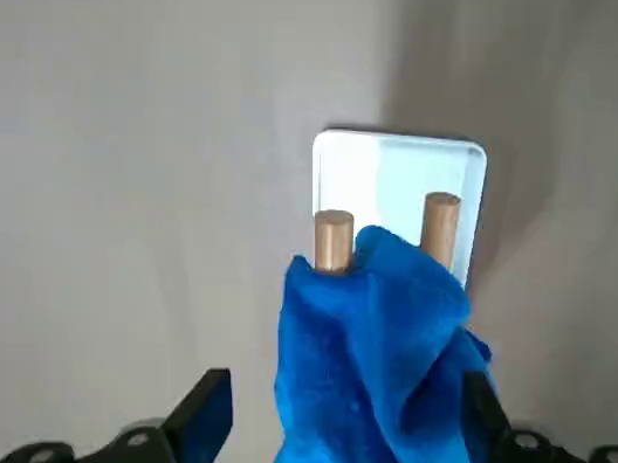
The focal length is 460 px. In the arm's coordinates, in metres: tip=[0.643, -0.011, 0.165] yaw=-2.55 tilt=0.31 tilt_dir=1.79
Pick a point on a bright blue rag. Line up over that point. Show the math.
Bright blue rag: pixel (377, 351)
Going straight down, the gripper lands at: (349, 382)
Gap right in the picture ≈ 0.009 m
Gap up in the picture ≈ 0.012 m
Picture right, in the arm's axes = (cos(yaw), sin(yaw)) = (cos(-2.55), sin(-2.55)) = (-0.830, -0.558)
Picture up, in the arm's axes = (-sin(yaw), cos(yaw)) = (0.558, -0.830)
Move = gap right * picture right + gap up * picture up = 0.009 * (-0.830, -0.558) + 0.012 * (0.558, -0.830) = (-0.001, -0.015) m
Goal = tip + move = (0.643, -0.011) + (-0.001, -0.015) = (0.642, -0.026) m
Length of the move = sqrt((-0.001)^2 + (-0.015)^2) = 0.015 m
Lined up before moving (within 0.02 m)? 0.015 < 0.02, so yes
